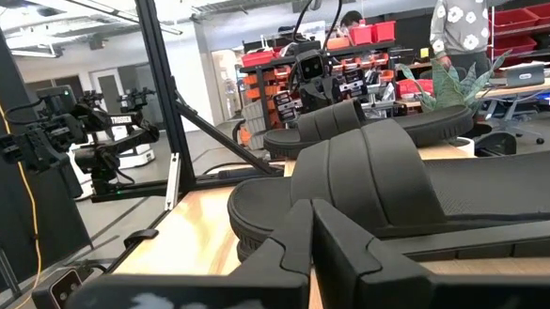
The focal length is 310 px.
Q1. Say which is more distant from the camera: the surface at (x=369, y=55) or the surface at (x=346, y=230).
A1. the surface at (x=369, y=55)

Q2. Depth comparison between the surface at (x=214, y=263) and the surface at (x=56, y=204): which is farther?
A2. the surface at (x=56, y=204)

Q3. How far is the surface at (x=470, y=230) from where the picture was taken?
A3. 15 centimeters

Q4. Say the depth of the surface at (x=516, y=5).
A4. 340 centimeters

